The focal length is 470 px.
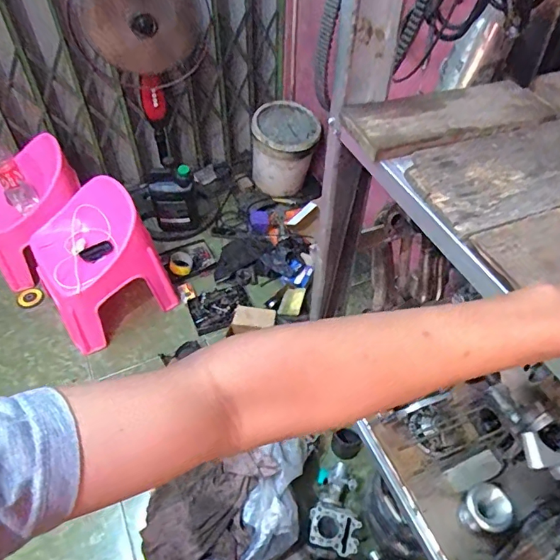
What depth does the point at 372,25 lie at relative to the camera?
604 mm

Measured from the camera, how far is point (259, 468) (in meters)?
1.176

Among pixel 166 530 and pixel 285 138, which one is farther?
pixel 285 138

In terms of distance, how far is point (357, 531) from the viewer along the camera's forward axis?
1207 millimetres

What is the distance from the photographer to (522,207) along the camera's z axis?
1.762 feet

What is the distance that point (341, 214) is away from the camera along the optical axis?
2.680ft

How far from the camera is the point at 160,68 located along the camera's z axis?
5.593ft

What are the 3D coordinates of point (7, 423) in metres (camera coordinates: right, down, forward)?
(-0.140, 0.074, 0.243)

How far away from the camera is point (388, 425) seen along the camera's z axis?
3.148 feet

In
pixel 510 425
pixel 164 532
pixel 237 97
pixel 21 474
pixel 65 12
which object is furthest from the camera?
pixel 237 97

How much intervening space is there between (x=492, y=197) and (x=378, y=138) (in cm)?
16.2

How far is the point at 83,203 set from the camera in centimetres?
159.3

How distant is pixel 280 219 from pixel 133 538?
4.098ft

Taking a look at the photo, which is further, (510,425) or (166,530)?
(166,530)

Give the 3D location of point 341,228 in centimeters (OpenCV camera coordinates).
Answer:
(11.2, -9.4, 83.8)

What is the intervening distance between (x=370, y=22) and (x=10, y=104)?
5.197ft

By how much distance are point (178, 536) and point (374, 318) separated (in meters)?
0.980

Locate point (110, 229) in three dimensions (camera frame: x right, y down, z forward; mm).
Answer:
(-585, -173, 1617)

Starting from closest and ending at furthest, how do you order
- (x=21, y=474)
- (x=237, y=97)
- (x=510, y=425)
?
1. (x=21, y=474)
2. (x=510, y=425)
3. (x=237, y=97)

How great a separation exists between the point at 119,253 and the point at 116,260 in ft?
0.087

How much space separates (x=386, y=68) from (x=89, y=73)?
1358 millimetres

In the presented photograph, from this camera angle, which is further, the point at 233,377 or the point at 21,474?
the point at 233,377

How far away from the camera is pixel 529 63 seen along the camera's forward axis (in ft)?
2.864
